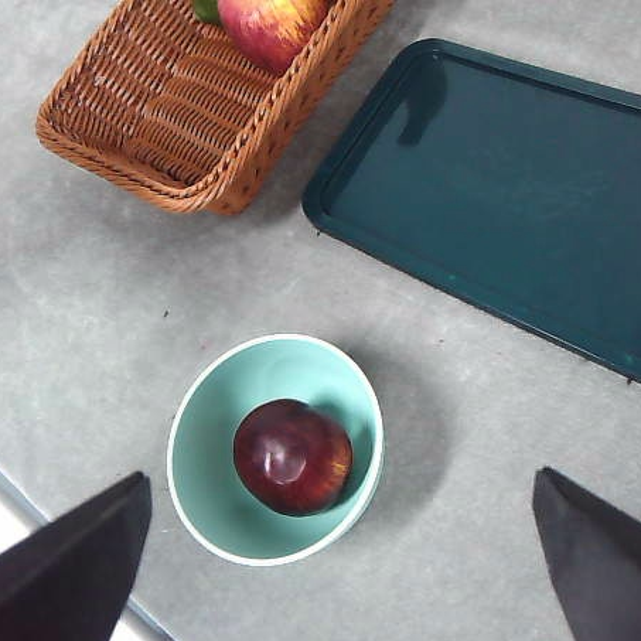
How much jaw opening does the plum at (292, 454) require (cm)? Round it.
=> 6 cm.
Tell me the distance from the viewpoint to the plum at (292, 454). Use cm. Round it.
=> 33 cm.
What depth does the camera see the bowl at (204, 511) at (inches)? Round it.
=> 14 in.
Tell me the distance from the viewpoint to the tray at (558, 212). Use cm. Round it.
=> 38 cm.
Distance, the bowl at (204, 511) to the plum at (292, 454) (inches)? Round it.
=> 3 in.
